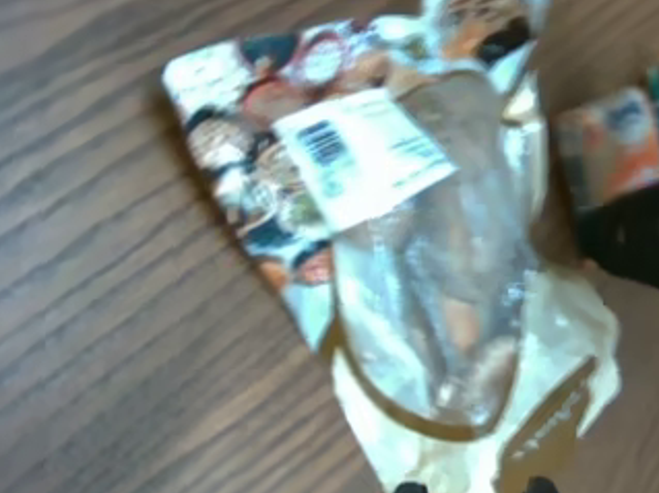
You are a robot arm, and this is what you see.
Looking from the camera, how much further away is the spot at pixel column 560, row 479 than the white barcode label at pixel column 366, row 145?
8 cm
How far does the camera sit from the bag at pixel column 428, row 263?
23 cm
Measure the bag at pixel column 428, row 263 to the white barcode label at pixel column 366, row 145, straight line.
5 cm
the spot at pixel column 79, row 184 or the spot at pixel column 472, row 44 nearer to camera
The spot at pixel column 79, row 184
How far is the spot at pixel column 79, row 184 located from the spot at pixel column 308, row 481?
12 cm
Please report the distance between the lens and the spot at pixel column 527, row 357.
26 cm
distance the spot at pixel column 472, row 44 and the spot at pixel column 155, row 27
11 cm
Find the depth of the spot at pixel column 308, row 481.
23 cm
